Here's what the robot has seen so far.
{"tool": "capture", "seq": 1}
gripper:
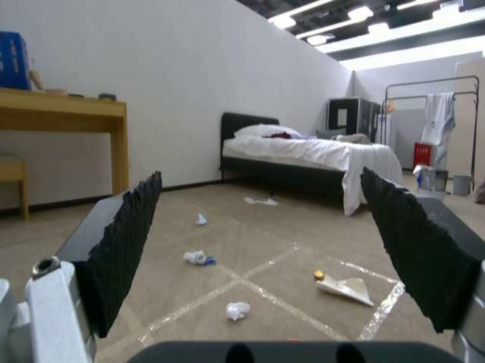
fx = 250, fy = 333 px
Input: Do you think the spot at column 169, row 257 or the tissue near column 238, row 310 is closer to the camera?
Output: tissue near column 238, row 310
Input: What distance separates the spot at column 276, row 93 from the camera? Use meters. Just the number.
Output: 4.62
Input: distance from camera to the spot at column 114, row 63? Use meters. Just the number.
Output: 2.62
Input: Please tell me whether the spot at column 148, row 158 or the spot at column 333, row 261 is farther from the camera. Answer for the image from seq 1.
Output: spot at column 148, row 158
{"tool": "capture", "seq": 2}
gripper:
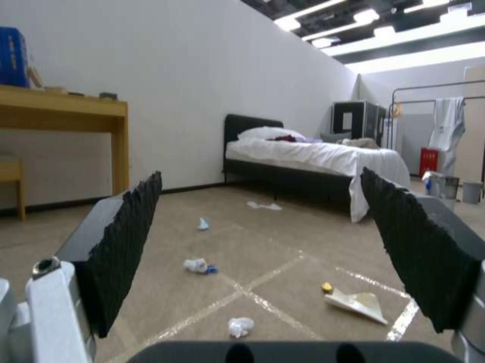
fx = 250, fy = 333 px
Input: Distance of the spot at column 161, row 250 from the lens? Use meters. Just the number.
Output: 1.62
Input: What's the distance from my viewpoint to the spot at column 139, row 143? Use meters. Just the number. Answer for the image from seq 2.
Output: 2.80
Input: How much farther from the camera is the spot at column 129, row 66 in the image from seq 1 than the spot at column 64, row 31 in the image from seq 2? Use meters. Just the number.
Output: 0.49
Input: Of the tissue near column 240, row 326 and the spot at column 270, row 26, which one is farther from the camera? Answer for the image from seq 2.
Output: spot at column 270, row 26
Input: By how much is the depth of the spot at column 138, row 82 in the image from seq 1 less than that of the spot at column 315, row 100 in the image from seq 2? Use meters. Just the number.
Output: 2.61
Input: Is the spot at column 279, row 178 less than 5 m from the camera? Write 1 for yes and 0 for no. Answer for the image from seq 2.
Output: 1
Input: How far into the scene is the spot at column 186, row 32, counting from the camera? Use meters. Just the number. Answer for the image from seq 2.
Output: 3.12
